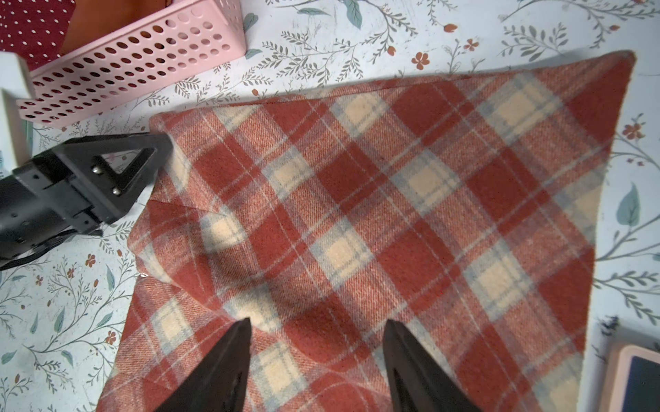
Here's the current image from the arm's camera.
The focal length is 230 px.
**Quick one: depth of point (304, 30)?**
Approx. 27.9 cm

**Quick one: depth of point (300, 85)?**
Approx. 27.0 cm

**Quick one: depth of point (172, 136)?**
Approx. 27.0 cm

**Quick one: depth of point (76, 123)?**
Approx. 33.0 cm

**Quick one: depth of point (286, 260)?**
Approx. 23.3 cm

**Quick one: depth of point (531, 76)?**
Approx. 20.1 cm

